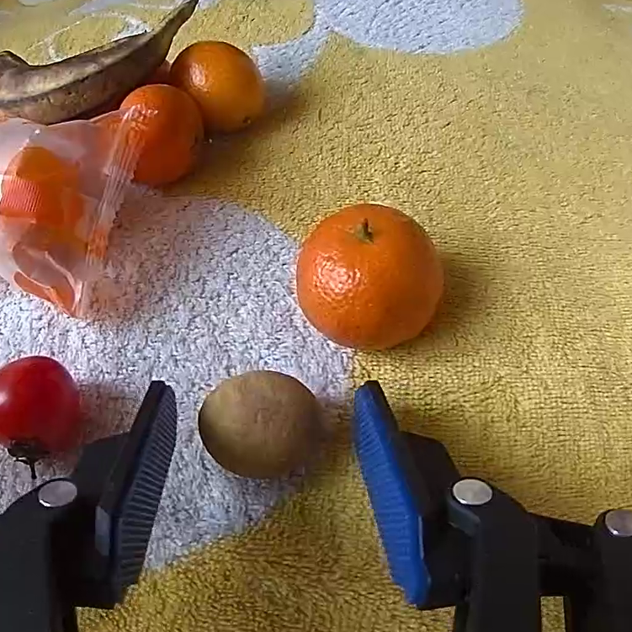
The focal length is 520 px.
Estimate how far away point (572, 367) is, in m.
0.13
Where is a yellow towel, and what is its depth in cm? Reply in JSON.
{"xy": [519, 187], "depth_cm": 17.4}
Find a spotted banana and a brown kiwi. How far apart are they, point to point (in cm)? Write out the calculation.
Spotted banana: at (90, 73), depth ≈ 18.1 cm
Brown kiwi: at (262, 424), depth ≈ 11.2 cm
Difference in the image plane ≈ 12.7 cm
Depth difference = 18.1 - 11.2 = 6.9 cm
Distance = √(difference in the image plane² + depth difference²) = √(12.7² + 6.9²) = 14.5 cm
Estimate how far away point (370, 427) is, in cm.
10.0
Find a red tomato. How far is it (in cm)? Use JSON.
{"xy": [33, 407], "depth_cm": 12.3}
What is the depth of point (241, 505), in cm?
12.1
